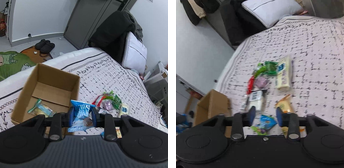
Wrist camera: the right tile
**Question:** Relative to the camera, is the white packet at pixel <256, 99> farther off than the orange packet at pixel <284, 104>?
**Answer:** Yes.

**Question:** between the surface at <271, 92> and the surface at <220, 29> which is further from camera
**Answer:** surface at <220, 29>

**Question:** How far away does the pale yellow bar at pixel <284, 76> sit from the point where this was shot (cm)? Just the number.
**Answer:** 24.2

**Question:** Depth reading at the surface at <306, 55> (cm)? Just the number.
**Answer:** 26.6

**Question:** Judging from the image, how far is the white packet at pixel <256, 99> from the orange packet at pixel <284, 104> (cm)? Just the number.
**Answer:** 8.6

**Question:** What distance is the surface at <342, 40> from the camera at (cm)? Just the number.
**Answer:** 20.3

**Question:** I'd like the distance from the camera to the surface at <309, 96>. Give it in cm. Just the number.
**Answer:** 20.0

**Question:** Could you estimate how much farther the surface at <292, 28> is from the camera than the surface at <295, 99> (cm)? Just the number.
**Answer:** 17.3

